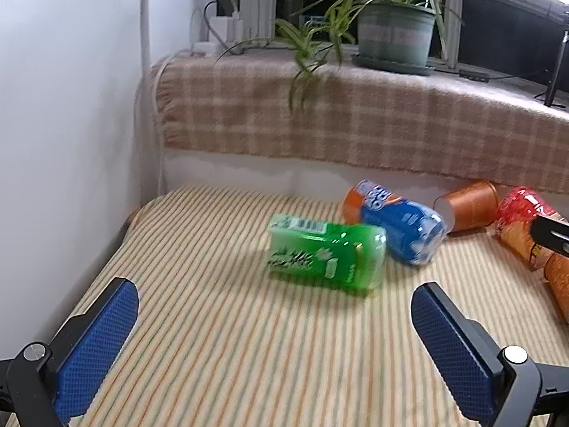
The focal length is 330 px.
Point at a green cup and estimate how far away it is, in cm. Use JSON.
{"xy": [327, 261], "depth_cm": 31.1}
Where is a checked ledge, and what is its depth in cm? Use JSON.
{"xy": [378, 124], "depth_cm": 43.5}
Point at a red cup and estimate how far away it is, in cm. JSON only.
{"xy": [522, 221], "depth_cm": 34.0}
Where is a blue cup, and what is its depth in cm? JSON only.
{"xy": [399, 229], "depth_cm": 35.1}
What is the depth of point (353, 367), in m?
0.241
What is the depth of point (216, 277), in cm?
34.1
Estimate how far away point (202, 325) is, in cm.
28.0
